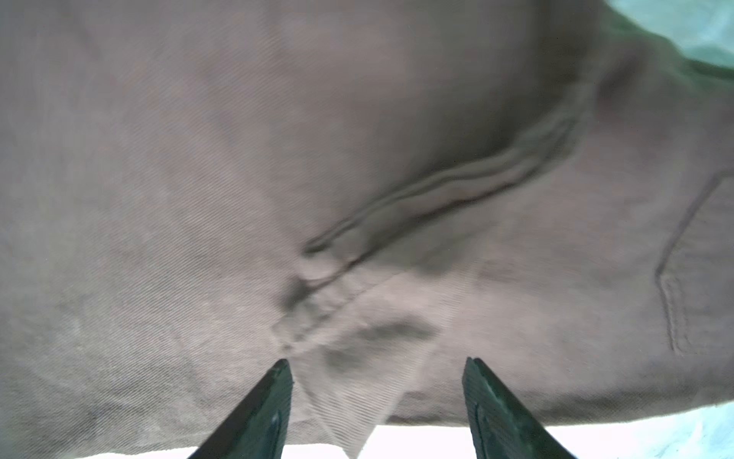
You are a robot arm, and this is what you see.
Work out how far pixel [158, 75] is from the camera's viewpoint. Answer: Looking through the camera, pixel [158, 75] is about 4.6 inches away.
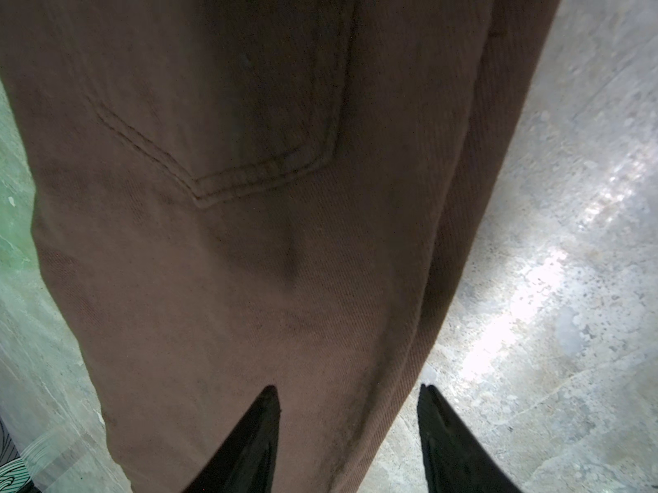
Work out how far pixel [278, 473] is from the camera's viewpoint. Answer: Looking through the camera, pixel [278, 473] is about 8.0 inches away.
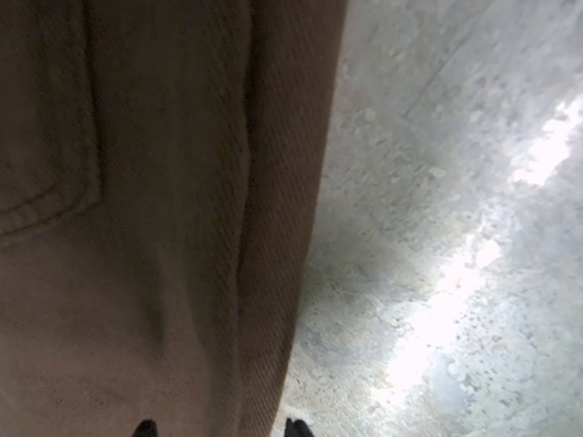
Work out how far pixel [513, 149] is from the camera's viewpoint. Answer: Looking through the camera, pixel [513, 149] is about 3.4 inches away.
